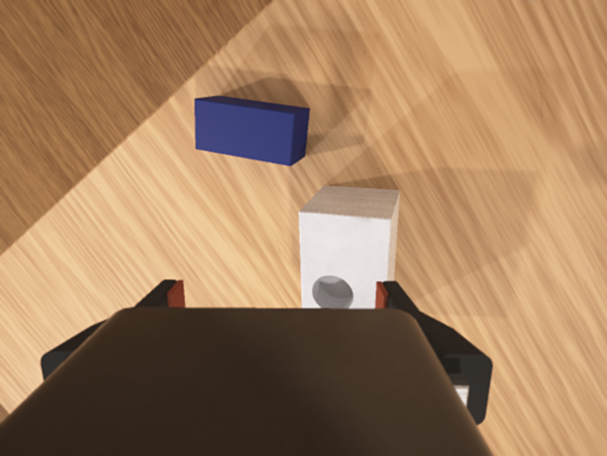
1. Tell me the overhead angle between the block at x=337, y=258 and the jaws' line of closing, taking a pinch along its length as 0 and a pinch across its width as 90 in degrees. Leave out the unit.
88
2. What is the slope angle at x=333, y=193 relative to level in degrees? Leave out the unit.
90
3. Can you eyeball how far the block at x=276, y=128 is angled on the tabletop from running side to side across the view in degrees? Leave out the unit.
6
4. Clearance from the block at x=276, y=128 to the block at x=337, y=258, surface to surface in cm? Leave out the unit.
2.2
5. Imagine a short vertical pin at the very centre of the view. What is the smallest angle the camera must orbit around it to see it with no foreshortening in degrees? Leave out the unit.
62
